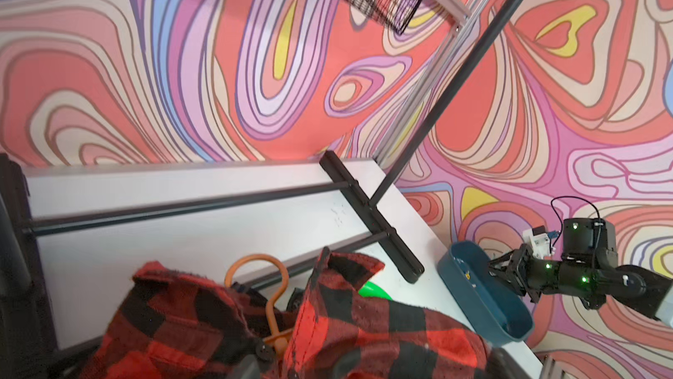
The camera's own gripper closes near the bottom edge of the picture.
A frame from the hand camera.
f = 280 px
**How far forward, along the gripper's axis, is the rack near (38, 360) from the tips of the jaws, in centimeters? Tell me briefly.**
Approximately 10.8 centimeters.

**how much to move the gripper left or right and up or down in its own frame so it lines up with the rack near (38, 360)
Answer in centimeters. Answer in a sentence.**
Move the gripper 29.3 centimeters left and 13.8 centimeters down.

